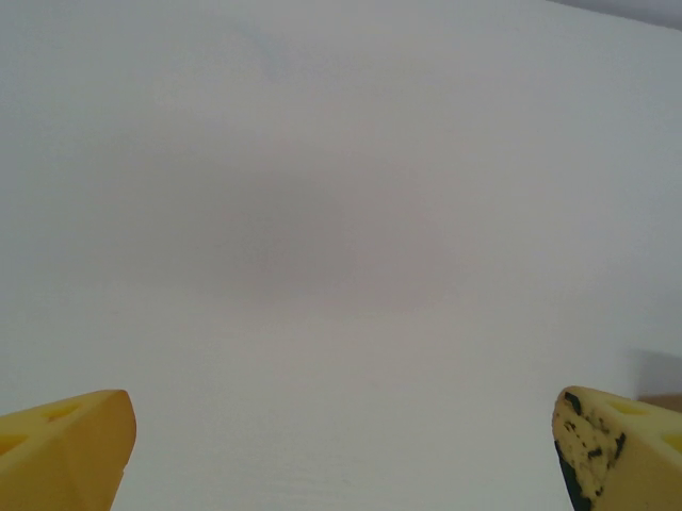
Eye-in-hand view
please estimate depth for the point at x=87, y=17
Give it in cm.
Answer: Approximately 29.5 centimeters
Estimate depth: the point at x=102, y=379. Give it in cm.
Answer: Approximately 21.9 centimeters
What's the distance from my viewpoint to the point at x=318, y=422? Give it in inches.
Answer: Approximately 8.9 inches
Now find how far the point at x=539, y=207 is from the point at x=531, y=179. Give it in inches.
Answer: Approximately 0.9 inches
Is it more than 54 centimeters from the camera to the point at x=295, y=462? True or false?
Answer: False
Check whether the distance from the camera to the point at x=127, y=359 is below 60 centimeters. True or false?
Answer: True
